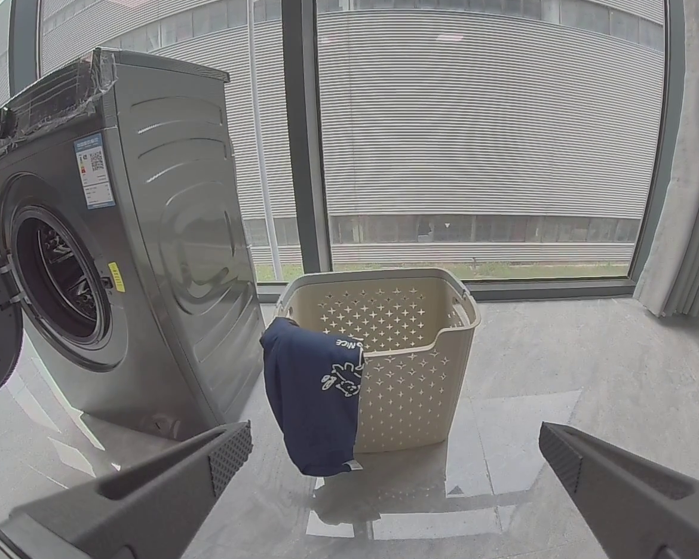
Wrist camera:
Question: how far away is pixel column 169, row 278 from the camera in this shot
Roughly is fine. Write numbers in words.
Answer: Fifty-three centimetres.

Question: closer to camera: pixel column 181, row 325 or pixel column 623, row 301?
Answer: Pixel column 181, row 325.

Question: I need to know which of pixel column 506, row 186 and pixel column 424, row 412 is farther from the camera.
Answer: Pixel column 506, row 186.

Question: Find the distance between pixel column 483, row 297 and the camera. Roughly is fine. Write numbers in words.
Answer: One hundred twenty centimetres.

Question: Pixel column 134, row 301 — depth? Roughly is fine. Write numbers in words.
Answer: Forty-nine centimetres.

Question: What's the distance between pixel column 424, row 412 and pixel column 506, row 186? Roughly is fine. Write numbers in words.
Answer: Ninety centimetres.

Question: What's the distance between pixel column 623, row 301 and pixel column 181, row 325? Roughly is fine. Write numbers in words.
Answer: One hundred sixty-two centimetres.

